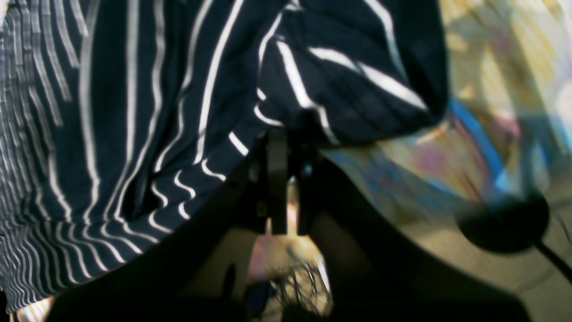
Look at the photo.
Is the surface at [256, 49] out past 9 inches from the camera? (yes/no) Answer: no
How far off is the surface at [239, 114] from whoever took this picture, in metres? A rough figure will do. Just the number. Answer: 0.13
